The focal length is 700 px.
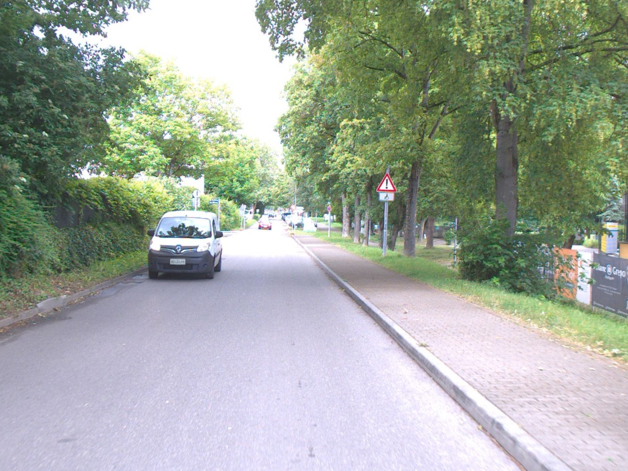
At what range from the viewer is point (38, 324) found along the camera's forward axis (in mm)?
10438

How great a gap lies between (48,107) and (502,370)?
914 centimetres

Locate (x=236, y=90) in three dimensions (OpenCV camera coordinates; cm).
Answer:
(-636, -1126, 5711)

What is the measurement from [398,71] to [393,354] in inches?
745

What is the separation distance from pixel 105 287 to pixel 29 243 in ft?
13.6

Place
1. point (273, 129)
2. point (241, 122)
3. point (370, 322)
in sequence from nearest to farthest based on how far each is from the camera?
point (370, 322), point (273, 129), point (241, 122)

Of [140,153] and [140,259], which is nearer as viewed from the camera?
[140,259]

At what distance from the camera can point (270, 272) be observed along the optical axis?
72.2ft

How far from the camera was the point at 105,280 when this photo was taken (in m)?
16.5

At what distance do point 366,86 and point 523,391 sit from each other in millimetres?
21430

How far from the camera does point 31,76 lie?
12.1m

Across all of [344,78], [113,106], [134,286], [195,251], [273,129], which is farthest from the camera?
[273,129]

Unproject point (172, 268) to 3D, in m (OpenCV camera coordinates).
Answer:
(-3.82, 0.85, 18.85)

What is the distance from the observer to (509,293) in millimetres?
14568

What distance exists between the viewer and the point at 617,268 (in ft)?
76.3

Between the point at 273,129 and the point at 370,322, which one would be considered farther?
the point at 273,129

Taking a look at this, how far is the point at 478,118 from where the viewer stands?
1960 cm

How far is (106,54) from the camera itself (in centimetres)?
1324

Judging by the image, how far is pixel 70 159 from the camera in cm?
1268

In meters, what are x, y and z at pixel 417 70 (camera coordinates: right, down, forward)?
(3.18, -4.82, 21.55)

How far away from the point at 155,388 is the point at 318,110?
122ft

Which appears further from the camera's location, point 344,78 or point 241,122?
point 241,122

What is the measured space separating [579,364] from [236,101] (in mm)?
51722
